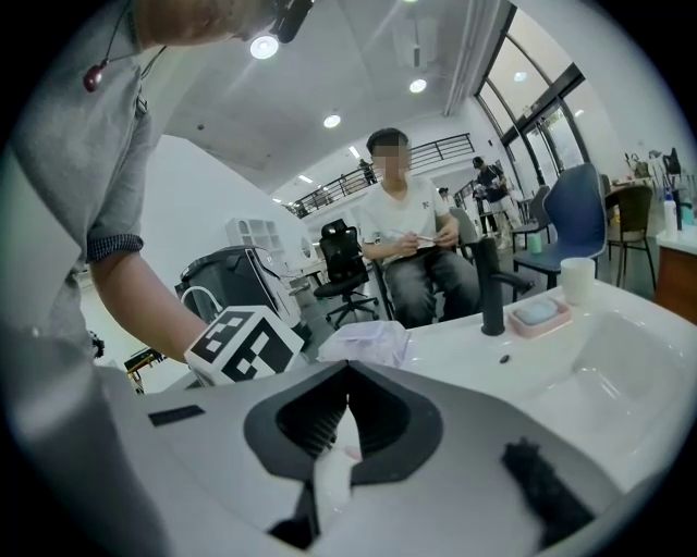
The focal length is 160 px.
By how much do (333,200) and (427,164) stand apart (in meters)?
3.62

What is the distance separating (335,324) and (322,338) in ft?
0.64

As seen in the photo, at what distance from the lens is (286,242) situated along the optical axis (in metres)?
3.61

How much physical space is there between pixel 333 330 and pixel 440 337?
1539 millimetres

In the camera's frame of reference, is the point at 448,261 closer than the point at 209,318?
Yes

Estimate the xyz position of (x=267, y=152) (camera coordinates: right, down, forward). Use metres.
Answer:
(-3.182, -4.776, 4.872)

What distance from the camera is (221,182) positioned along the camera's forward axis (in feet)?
7.27

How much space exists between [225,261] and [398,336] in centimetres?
116.6

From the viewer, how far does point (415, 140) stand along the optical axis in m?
4.50

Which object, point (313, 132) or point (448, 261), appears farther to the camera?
point (313, 132)

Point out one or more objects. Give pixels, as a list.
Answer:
- person (411, 251)

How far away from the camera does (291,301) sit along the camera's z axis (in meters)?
1.50

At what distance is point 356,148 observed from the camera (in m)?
5.80

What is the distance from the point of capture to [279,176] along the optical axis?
6.06 meters

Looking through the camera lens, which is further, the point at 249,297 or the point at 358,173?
the point at 358,173

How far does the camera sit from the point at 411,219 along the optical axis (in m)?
0.75

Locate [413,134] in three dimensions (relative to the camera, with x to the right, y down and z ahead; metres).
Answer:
(2.150, -5.103, 4.448)

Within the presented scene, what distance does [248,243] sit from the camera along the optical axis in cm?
237.6
